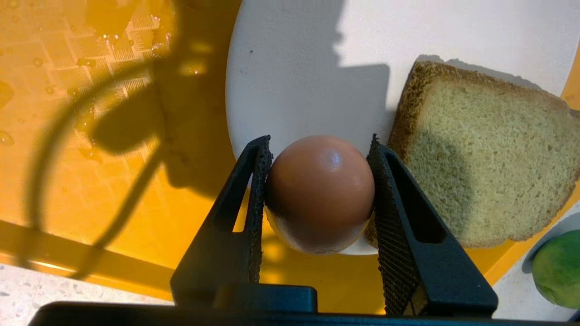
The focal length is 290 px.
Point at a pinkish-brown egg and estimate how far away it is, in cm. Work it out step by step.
Pixel: (320, 189)
Edges: (266, 190), (373, 198)
Apparent size = √((373 − 266)² + (198 − 190)²) = 107 px
Physical size ≈ 3.7 cm
Depth = focal length × physical size / apparent size = 290 × 3.7 / 107 = 10.0 cm
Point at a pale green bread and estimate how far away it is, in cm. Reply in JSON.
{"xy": [480, 163], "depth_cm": 16.2}
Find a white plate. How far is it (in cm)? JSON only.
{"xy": [294, 81], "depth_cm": 12.9}
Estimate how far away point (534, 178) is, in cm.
17.6
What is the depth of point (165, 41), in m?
0.114
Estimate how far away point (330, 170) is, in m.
0.095
